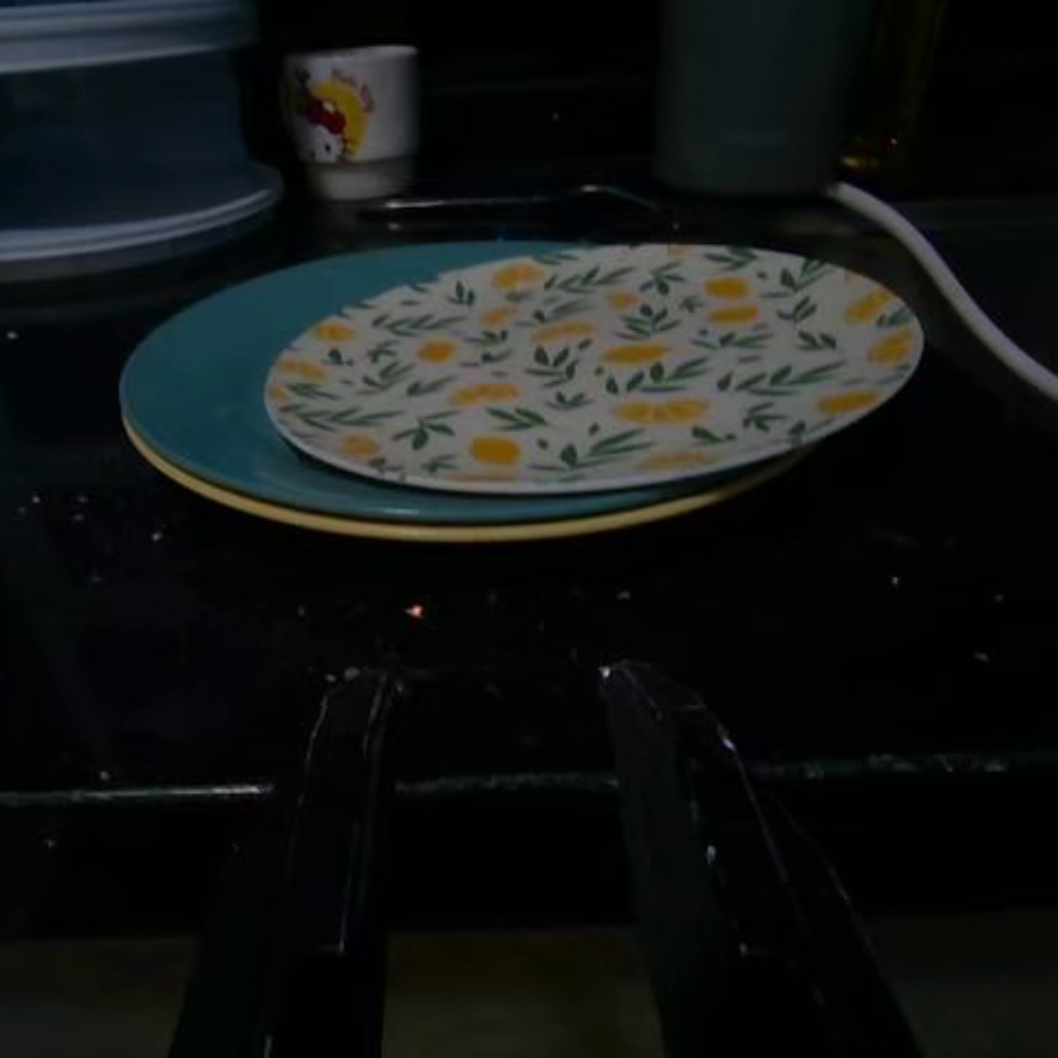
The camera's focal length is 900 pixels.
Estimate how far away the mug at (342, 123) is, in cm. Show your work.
Actual size ≈ 8.0 cm
Opposite edges: (290, 125), (418, 121)
Size in the image = sqrt((418 - 290)^2 + (125 - 121)^2) = 128 px
Depth = focal length * actual size / size in the image = 900 * 8.0 / 128 = 56.2 cm
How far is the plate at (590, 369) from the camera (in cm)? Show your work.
Actual size ≈ 19.0 cm
Opposite edges: (267, 389), (920, 350)
Size in the image = sqrt((920 - 267)^2 + (389 - 350)^2) = 654 px
Depth = focal length * actual size / size in the image = 900 * 19.0 / 654 = 26.1 cm
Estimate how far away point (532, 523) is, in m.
0.203
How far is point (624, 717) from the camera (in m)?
0.102
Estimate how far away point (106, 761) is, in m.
0.169
